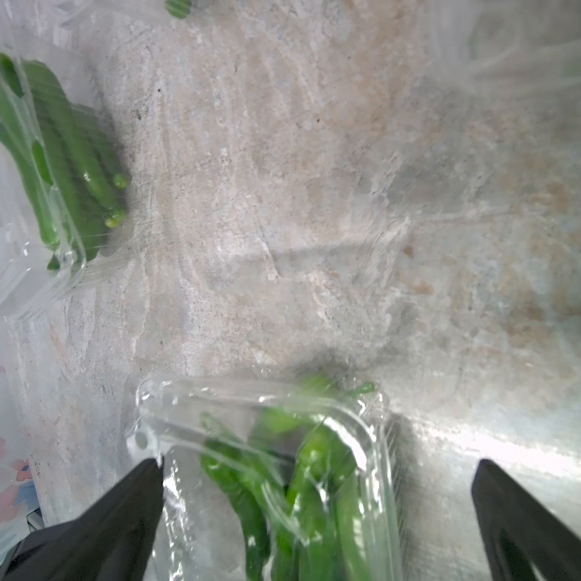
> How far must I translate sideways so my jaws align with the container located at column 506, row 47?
6.5cm right.
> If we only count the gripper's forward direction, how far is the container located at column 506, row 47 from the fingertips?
Approx. 8.2cm.
